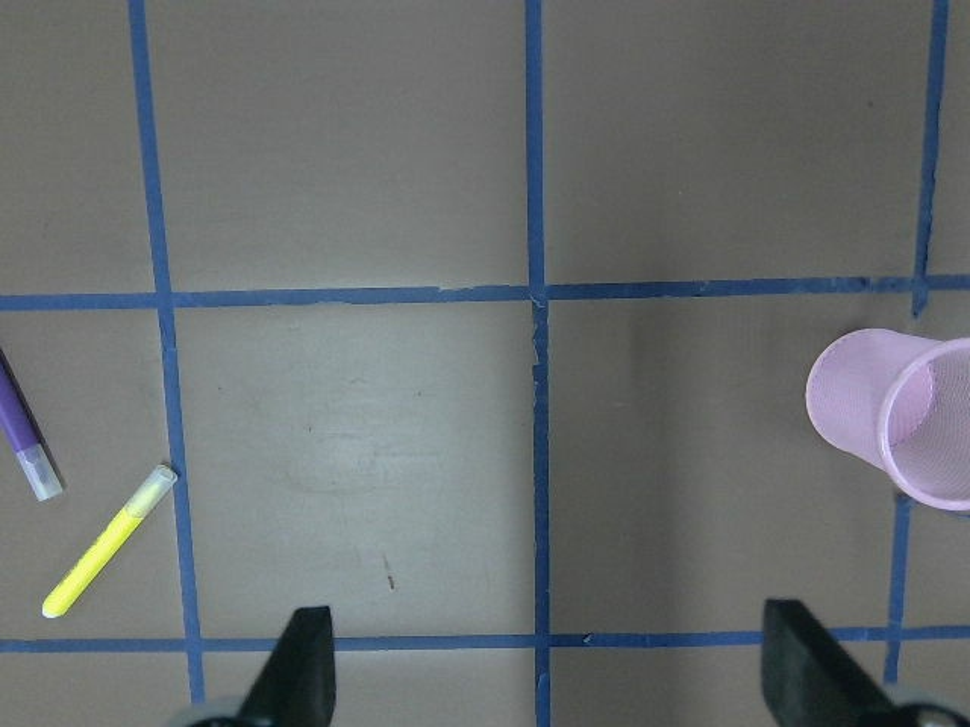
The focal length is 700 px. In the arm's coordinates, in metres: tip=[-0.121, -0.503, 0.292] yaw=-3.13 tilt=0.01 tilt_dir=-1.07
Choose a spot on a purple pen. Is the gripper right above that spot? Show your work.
Purple pen: pixel (15, 420)
Going straight down, the gripper lands at: (513, 404)
Error right in the image ≈ -0.322 m
Error up in the image ≈ -0.002 m
Image right, in the arm's axes = (cos(yaw), sin(yaw)) = (cos(-3.13), sin(-3.13)) = (-1.000, -0.012)
Image up, in the arm's axes = (-sin(yaw), cos(yaw)) = (0.012, -1.000)
Move = error right × image right + error up × image up = -0.322 × (-1.000, -0.012) + (-0.002) × (0.012, -1.000) = (0.322, 0.006) m
Target = tip + move = (-0.121, -0.503) + (0.322, 0.006) = (0.201, -0.497) m
Distance to move = √(0.322² + 0.006²) = 0.322 m
Lined up (within 0.02 m)? 0.322 ≥ 0.02, so no
